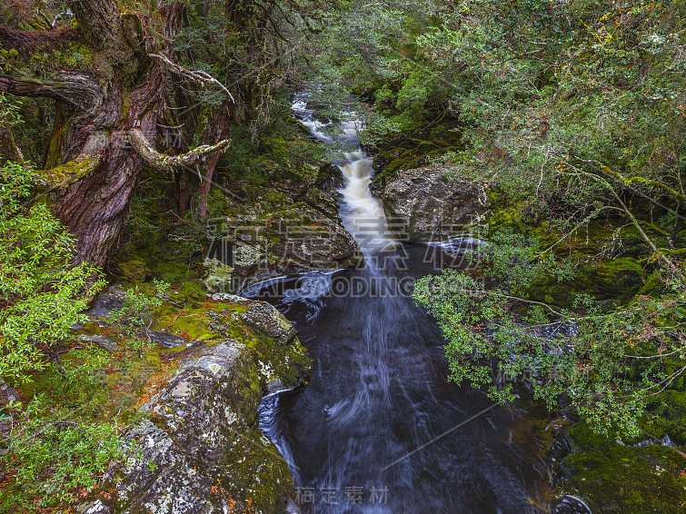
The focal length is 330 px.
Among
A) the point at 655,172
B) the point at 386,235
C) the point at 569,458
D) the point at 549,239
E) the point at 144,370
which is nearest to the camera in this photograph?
the point at 144,370

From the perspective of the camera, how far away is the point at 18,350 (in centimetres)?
225

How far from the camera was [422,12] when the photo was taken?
9.09 metres

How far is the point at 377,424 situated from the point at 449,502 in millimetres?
1470

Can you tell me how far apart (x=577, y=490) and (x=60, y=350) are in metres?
6.28

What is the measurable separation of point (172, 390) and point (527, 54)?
7686 millimetres

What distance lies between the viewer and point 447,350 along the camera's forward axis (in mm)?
5649

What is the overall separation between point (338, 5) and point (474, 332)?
8.49m

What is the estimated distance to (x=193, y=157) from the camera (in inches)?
191

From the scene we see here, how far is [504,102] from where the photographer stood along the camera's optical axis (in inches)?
259

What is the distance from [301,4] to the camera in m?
8.31

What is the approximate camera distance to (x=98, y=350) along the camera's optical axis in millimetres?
3257

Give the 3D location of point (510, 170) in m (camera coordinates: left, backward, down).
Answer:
(-3.37, -6.59, -1.75)

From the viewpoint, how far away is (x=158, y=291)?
5312 mm

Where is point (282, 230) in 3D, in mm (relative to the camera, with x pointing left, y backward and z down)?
(1580, -8438, -697)

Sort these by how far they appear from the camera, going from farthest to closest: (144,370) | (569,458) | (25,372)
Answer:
(569,458) → (144,370) → (25,372)

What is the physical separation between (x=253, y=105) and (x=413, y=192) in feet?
17.2

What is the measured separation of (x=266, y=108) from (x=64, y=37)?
429cm

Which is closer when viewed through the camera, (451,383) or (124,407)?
(124,407)

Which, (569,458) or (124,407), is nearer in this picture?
(124,407)

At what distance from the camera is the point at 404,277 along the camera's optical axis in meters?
8.76

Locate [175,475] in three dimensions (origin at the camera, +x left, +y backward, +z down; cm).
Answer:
(161, -312, 210)

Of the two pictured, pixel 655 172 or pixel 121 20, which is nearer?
pixel 121 20
